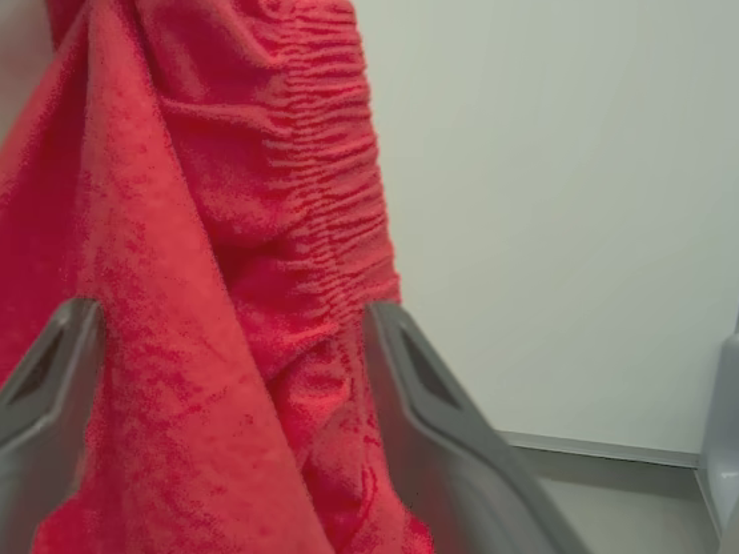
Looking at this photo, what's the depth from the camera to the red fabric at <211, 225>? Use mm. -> Roughly 114 mm.
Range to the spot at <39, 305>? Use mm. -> Roughly 112 mm.
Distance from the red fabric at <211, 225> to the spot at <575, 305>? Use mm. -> Roughly 715 mm.
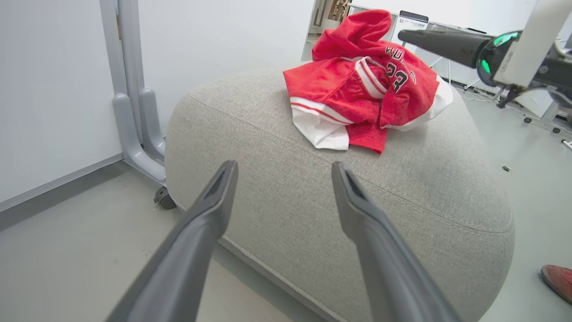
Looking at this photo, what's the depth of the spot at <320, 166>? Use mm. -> Roughly 296 mm.
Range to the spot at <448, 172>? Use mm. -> Roughly 291 mm.
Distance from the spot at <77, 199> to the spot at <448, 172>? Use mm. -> Roughly 748 mm.
